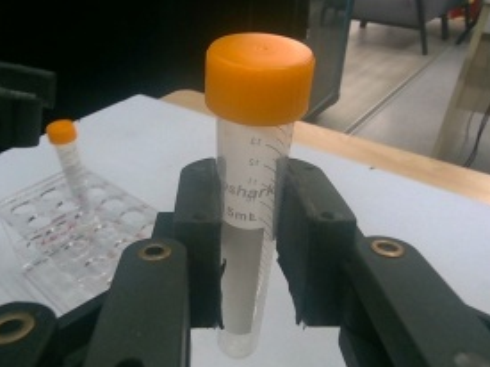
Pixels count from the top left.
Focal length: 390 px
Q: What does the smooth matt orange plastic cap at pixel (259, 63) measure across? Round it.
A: 2 cm
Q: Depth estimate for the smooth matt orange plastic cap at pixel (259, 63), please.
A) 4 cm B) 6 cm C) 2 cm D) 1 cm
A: B
